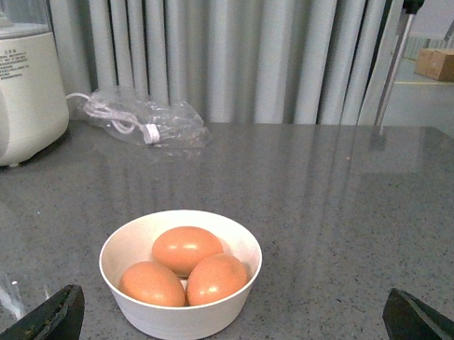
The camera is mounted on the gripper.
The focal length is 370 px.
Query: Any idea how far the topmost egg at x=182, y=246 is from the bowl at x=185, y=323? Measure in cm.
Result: I get 7.1 centimeters.
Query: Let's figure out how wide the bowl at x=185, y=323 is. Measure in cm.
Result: I'd say 11.4 centimeters.
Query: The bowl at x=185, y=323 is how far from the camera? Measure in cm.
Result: 23.9 centimeters from the camera.
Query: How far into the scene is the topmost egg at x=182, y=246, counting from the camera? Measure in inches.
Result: It's 11.5 inches away.
